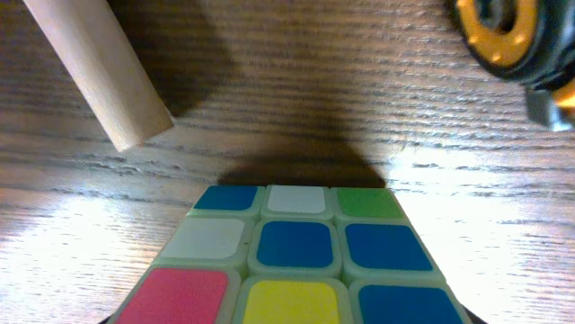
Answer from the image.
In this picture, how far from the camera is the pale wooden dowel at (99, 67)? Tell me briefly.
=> 6.5 centimetres from the camera.
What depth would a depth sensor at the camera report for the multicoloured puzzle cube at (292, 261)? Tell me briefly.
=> Approximately 6.2 centimetres.
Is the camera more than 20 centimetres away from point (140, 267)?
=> no
